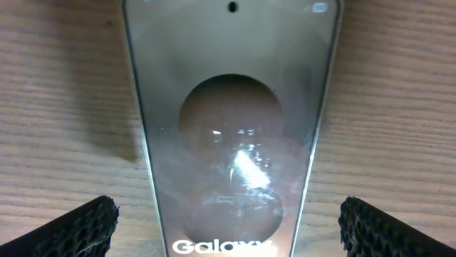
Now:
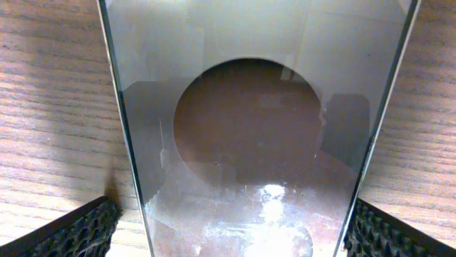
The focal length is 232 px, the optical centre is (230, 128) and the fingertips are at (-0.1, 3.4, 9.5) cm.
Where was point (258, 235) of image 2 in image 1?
[243, 201]
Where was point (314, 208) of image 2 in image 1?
[281, 178]
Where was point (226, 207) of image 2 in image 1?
[218, 181]
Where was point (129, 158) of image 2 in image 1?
[144, 147]
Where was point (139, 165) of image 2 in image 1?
[152, 152]
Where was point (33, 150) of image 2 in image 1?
[67, 145]
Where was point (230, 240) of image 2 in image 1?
[221, 206]
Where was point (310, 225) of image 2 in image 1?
[279, 191]
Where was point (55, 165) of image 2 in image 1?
[85, 156]
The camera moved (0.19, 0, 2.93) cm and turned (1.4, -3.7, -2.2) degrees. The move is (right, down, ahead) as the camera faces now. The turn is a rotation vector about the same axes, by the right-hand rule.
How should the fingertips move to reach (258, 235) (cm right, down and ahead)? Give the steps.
Same point in image 1: (243, 201)
Lens distortion: small
Without the rotation = (243, 201) rotated by (-1.4, 3.7, 2.2) degrees = (255, 208)
Parallax in y = 208 − 235 = -27 px
Pixels from centre = 208 − 128 = 80 px
Depth = (focal length × move down − pixels from centre × move ahead) / parallax = (232 × 0 − 80 × 2.93) / (-27) = (0 − 234.4) / (-27) = -234.4 / (-27) = 8.7 cm
Right of the camera = (x − centre x) × depth / focal length = (258 − 230) × 8.7 / 232 = 1.0 cm
Down from the camera = (y − centre y) × depth / focal length = (235 − 128) × 8.7 / 232 = 4.0 cm
Offset = (right, down, depth) − fingertips = (1.0, 4.0, 8.7) − (-0.1, 3.4, 9.5) = (1.1, 0.6, -0.8) cm
Between the fingers? yes
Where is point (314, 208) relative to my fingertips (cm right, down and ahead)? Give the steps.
Same point in image 1: (281, 178)
Lens distortion: small
Without the rotation = (281, 178) rotated by (-1.4, 3.7, 2.2) degrees = (295, 187)
Parallax in y = 187 − 208 = -21 px
Pixels from centre = 187 − 128 = 59 px
Depth = (focal length × move down − pixels from centre × move ahead) / parallax = (232 × 0 − 59 × 2.93) / (-21) = (0 − 172.87) / (-21) = -172.87 / (-21) = 8.2 cm
Right of the camera = (x − centre x) × depth / focal length = (314 − 230) × 8.2 / 232 = 3.0 cm
Down from the camera = (y − centre y) × depth / focal length = (208 − 128) × 8.2 / 232 = 2.8 cm
Offset = (right, down, depth) − fingertips = (3.0, 2.8, 8.2) − (-0.1, 3.4, 9.5) = (3.1, -0.6, -1.3) cm
Between the fingers? maybe
